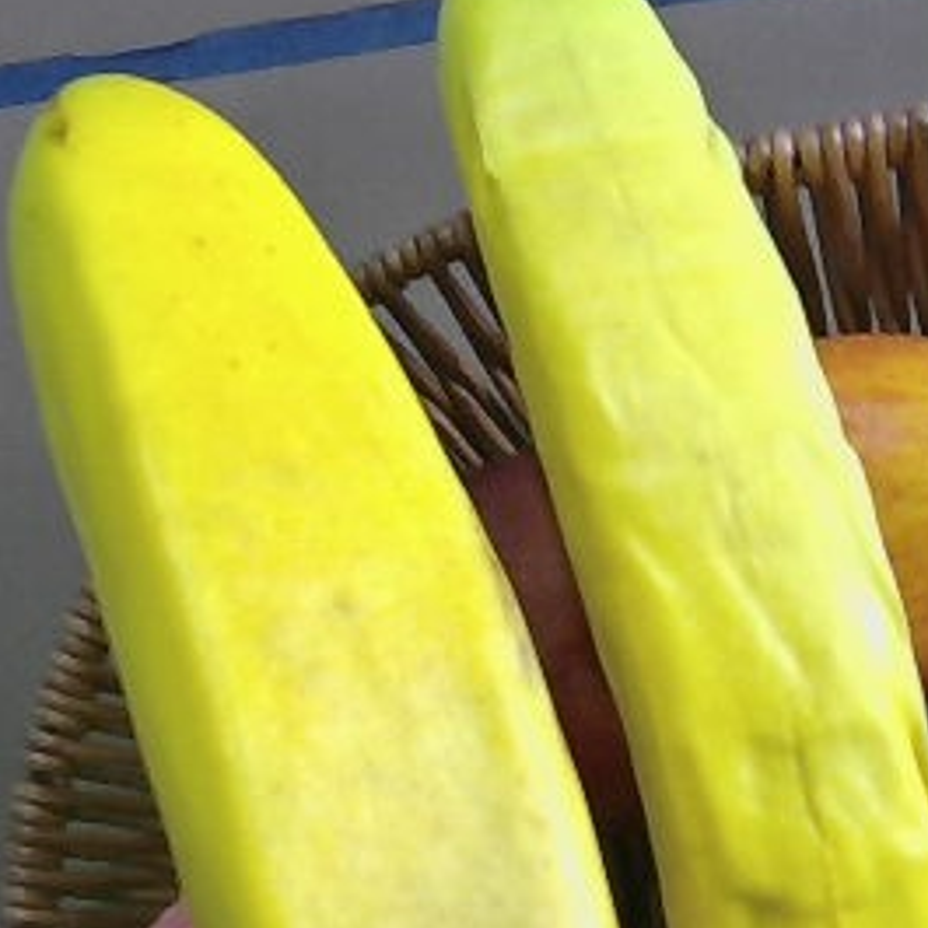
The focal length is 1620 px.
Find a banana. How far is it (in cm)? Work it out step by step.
Location: (712, 506)
Edge pixels: (590, 606), (876, 535)
Span in pixels = sqrt((876 - 590)^2 + (606 - 535)^2) = 295 px
Physical span: about 3.4 cm
Depth = focal length * physical span / span in pixels = 1620 * 3.4 / 295 = 18.7 cm
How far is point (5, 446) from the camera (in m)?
0.335
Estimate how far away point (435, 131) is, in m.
0.317
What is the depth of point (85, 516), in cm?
15.5
